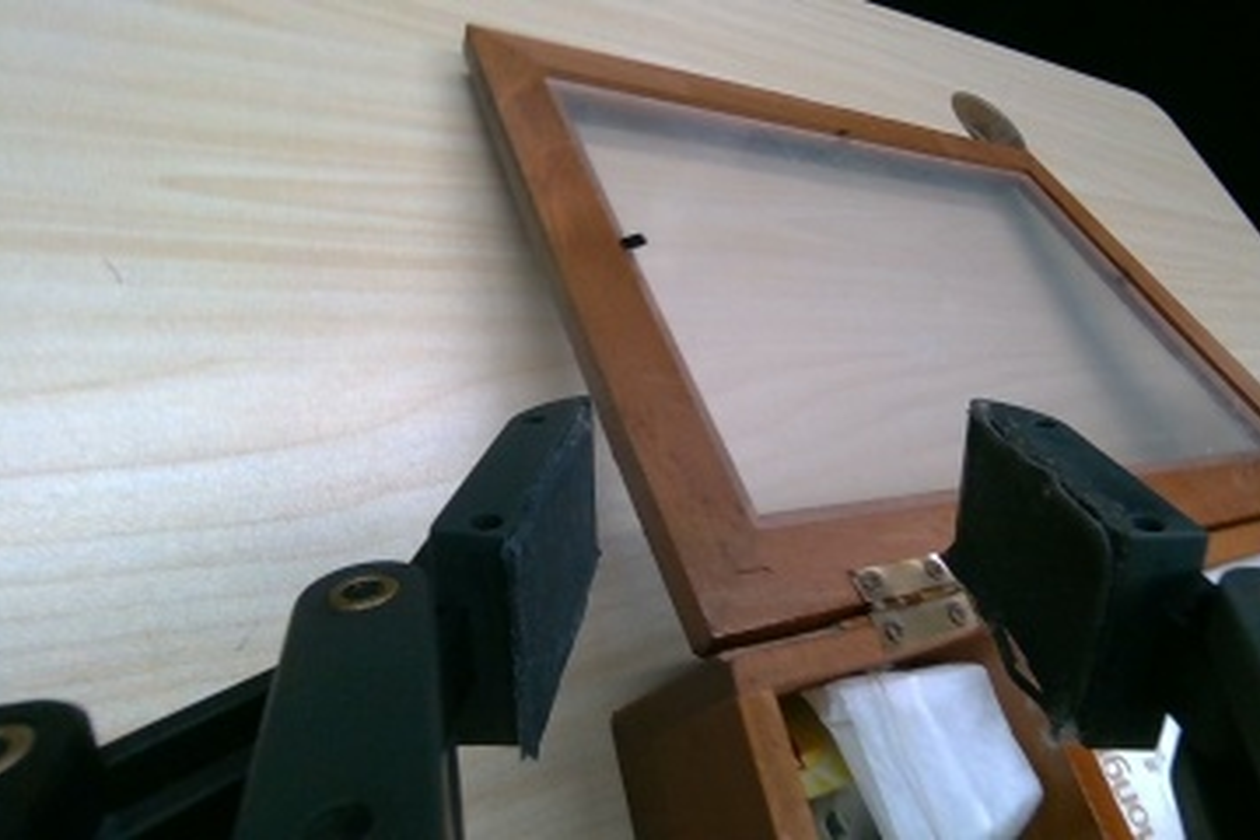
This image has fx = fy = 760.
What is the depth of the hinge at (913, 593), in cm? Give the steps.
Actual size ≈ 1.5 cm
Edge pixels: (903, 562), (930, 642)
Size in pixels = √((930 − 903)² + (642 − 562)²) = 84 px
Distance from the camera = focal length × actual size / size in pixels = 760 × 1.5 / 84 = 13.6 cm
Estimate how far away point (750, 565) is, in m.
0.129
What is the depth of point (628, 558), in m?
0.172
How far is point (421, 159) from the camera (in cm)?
20.4
